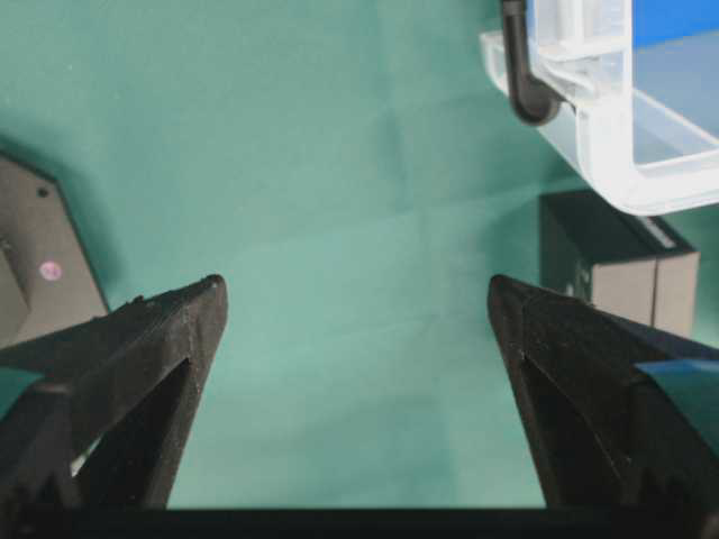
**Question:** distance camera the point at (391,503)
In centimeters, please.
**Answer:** 52.2 cm

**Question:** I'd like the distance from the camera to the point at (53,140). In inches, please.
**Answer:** 14.8 in

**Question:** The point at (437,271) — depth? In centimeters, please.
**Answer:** 43.4 cm

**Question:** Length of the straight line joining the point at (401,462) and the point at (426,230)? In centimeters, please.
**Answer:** 17.9 cm

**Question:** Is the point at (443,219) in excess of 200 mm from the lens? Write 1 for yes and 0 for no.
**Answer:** 1

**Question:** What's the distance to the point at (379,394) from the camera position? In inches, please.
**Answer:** 18.6 in

